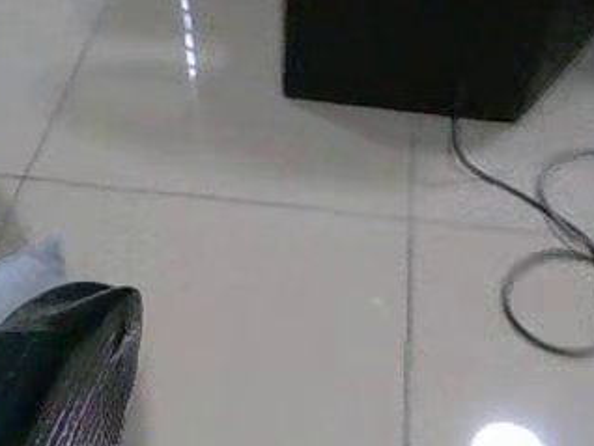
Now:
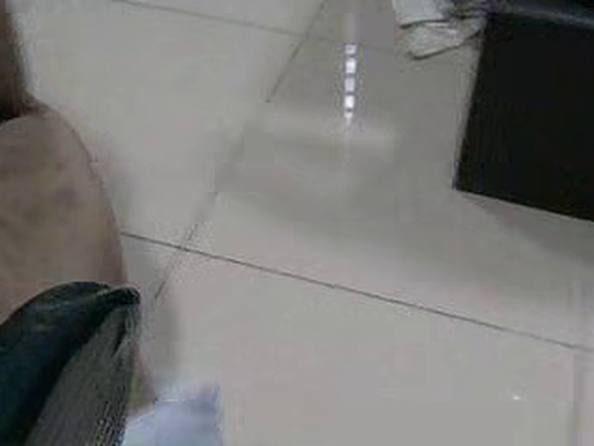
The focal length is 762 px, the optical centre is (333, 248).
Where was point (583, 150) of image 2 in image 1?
[391, 43]
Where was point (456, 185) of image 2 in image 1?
[285, 93]
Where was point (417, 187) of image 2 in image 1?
[248, 98]
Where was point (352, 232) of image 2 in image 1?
[190, 144]
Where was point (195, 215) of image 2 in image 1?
[33, 145]
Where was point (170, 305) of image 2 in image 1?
[19, 228]
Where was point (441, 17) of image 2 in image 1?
out of view
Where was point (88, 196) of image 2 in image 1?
out of view
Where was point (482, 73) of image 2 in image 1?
out of view
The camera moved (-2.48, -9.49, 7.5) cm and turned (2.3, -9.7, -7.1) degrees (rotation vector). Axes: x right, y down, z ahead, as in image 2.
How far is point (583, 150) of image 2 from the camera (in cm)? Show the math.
In image 1: (391, 43)
Lens distortion: small
Corrected for the turn = (391, 43) rotated by (-2.3, 9.7, 7.1) degrees = (546, 87)
Disparity in y = 87 - 150 = -63 px
Pixels from centre = 87 - 248 = -161 px
Depth = (focal length * move down - pixels from centre * move ahead) / disparity = (762 * (-9.49) - (-161) * 7.5) / (-63) = (-7231.38 - (-1207.5)) / (-63) = -6023.88 / (-63) = 95.6 cm
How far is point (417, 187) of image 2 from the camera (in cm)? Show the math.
In image 1: (248, 98)
Lens distortion: small
Corrected for the turn = (248, 98) rotated by (-2.3, 9.7, 7.1) degrees = (394, 129)
Disparity in y = 129 - 187 = -58 px
Pixels from centre = 129 - 248 = -119 px
Depth = (focal length * move down - pixels from centre * move ahead) / disparity = (762 * (-9.49) - (-119) * 7.5) / (-58) = (-7231.38 - (-892.5)) / (-58) = -6338.88 / (-58) = 109.3 cm
